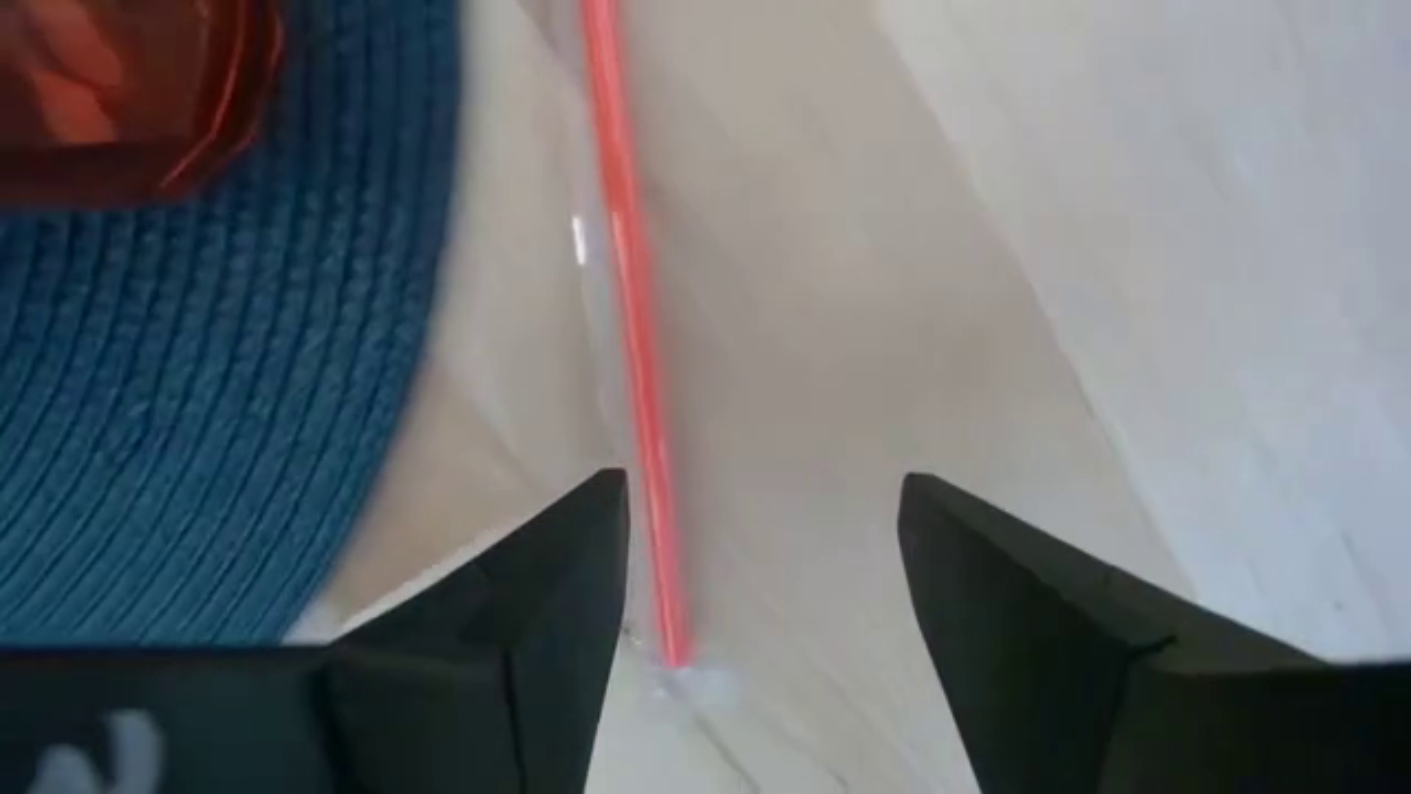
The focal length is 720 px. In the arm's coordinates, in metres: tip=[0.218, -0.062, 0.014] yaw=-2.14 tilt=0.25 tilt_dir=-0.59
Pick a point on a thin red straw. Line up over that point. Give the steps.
Thin red straw: pixel (605, 91)
Going straight down, the gripper lands at: (762, 489)
Gap right in the image ≈ -0.028 m
Gap up in the image ≈ 0.069 m
Image right, in the arm's axes = (cos(yaw), sin(yaw)) = (cos(-2.14), sin(-2.14)) = (-0.539, -0.842)
Image up, in the arm's axes = (-sin(yaw), cos(yaw)) = (0.842, -0.539)
Move = gap right × image right + gap up × image up = -0.028 × (-0.539, -0.842) + 0.069 × (0.842, -0.539) = (0.073, -0.014) m
Target = tip + move = (0.218, -0.062) + (0.073, -0.014) = (0.291, -0.076) m
Distance to move = √(0.073² + (-0.014)²) = 0.074 m
Lined up already (within 0.02 m)? 0.074 ≥ 0.02, so no
